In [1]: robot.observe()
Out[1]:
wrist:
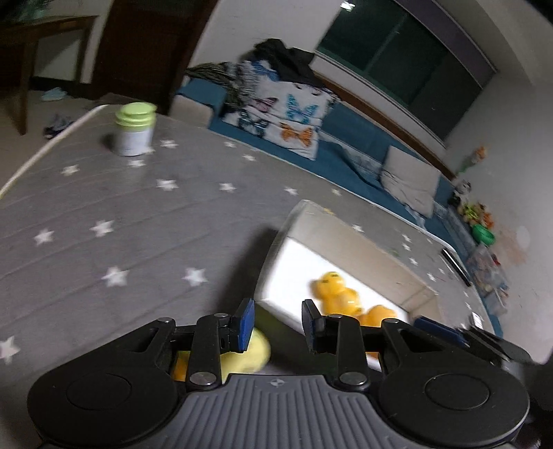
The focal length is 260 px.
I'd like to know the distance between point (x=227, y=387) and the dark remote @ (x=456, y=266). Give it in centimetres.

87.1

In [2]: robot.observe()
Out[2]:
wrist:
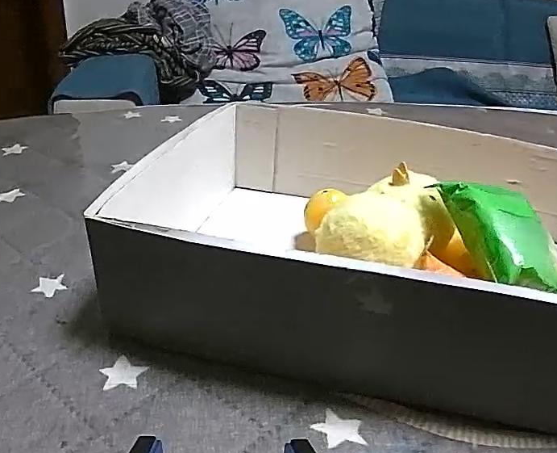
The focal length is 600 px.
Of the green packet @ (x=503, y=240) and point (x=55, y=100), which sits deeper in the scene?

point (x=55, y=100)

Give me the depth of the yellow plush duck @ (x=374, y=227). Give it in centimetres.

26.9

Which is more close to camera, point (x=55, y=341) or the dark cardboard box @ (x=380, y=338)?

dark cardboard box @ (x=380, y=338)

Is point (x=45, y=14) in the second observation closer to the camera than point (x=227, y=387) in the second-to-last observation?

no

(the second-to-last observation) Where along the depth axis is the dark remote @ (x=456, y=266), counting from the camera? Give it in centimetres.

69.1

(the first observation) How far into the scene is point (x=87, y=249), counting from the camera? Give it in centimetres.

22.0

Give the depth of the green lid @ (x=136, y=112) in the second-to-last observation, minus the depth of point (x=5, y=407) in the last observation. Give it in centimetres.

5.2

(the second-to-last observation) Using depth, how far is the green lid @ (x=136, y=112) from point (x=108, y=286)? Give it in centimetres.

26.0

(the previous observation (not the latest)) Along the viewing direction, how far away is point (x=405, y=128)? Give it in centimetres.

229.6

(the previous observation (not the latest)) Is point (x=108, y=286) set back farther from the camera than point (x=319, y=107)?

no

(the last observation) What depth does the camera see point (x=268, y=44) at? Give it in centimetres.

164.0

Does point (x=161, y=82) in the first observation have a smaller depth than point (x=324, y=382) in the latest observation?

no

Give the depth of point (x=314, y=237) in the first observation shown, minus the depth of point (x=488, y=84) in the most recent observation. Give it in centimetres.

-153.3

